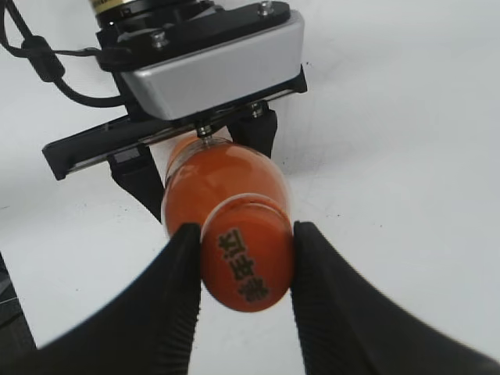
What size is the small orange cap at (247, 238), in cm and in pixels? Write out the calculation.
Actual span ≈ 3.4 cm
Opposite edges: (247, 194), (247, 311)
Apparent span = 311 − 194 = 117 px
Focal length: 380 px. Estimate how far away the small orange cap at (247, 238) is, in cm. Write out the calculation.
Distance = focal length × actual span ÷ apparent span = 380 × 3.4 ÷ 117 = 11.0 cm
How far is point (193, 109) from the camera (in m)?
0.149
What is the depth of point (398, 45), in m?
0.367
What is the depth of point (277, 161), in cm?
35.8
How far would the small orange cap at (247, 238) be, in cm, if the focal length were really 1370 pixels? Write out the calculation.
Distance = focal length × actual span ÷ apparent span = 1370 × 3.4 ÷ 117 = 39.8 cm
